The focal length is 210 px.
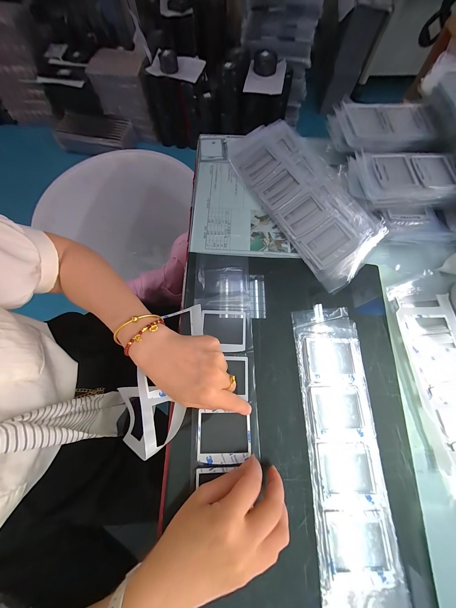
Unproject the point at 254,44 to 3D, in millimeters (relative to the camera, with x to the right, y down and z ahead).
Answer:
(194, -1906, 1543)

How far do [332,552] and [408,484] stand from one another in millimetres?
121

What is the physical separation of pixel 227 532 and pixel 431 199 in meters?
0.52

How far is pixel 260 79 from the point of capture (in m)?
1.40

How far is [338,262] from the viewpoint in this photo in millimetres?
338

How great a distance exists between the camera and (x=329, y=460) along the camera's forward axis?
0.25 meters

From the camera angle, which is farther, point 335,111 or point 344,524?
point 335,111

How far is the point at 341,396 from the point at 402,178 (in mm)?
353

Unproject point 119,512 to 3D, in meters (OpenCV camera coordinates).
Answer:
(-0.206, 0.394, 0.397)

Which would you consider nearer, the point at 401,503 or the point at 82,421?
the point at 401,503

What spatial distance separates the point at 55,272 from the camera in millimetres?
282

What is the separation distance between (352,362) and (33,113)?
8.250ft

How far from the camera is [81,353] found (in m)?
0.39

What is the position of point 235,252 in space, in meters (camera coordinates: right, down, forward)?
(0.012, -0.087, 0.360)

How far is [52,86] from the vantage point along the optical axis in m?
1.47

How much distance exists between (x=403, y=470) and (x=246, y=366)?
226 millimetres

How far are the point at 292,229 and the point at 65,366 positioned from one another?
0.43 meters

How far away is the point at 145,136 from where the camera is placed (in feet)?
4.92

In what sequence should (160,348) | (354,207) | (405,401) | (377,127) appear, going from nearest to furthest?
(160,348) < (405,401) < (354,207) < (377,127)

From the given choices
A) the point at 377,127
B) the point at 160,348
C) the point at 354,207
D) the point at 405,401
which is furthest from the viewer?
the point at 377,127

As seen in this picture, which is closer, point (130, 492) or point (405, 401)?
point (405, 401)

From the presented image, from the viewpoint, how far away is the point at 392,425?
27.0 cm

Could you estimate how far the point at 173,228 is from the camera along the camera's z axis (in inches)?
37.07
